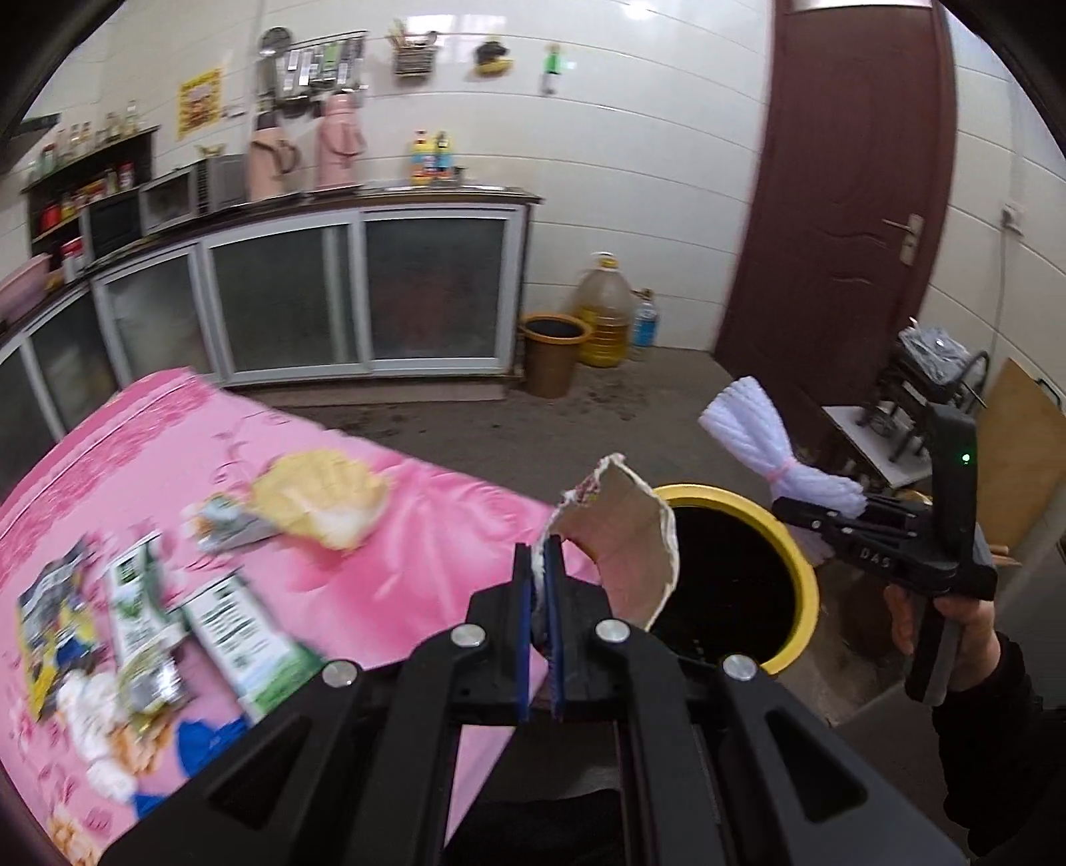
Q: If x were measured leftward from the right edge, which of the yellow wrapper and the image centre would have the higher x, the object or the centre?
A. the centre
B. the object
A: B.
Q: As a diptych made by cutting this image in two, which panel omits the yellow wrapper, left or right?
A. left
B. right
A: B.
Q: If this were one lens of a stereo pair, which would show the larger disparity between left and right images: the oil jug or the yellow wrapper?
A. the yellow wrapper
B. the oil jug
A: A.
